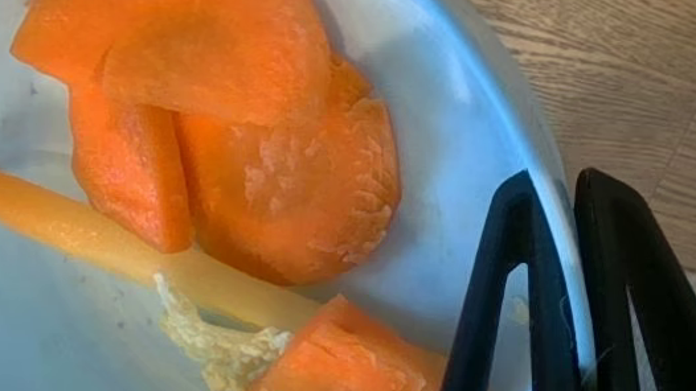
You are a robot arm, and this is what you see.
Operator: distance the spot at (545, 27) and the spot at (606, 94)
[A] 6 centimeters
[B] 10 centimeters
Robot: A
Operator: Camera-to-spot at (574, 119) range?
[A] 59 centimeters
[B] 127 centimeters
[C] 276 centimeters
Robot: A
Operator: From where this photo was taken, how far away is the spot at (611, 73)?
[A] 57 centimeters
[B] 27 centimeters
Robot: A
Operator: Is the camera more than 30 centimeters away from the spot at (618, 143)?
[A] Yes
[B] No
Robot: A
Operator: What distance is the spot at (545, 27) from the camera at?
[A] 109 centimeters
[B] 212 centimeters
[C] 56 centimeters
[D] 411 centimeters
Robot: C
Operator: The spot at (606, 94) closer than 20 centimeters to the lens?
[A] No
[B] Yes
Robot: A
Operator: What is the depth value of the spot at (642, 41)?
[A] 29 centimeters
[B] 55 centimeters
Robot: B
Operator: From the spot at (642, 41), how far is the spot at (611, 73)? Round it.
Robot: 3 centimeters.
